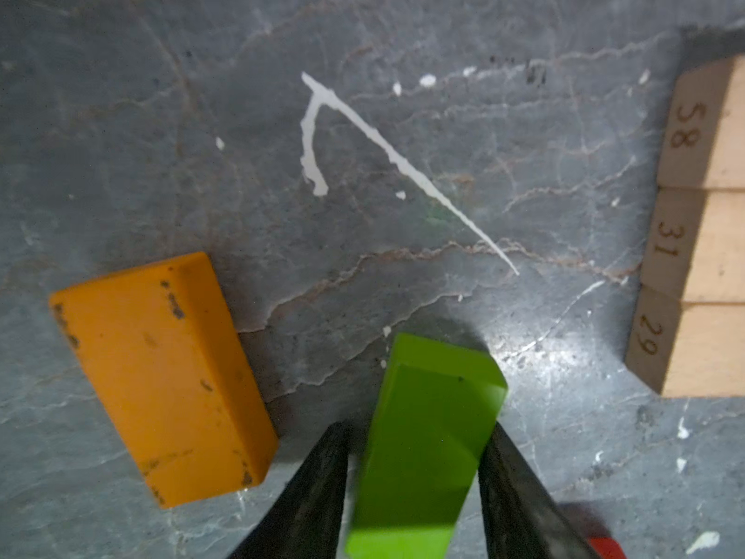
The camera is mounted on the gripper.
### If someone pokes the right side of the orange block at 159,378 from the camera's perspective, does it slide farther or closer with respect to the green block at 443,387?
Farther

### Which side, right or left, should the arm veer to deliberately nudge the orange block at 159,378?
Left

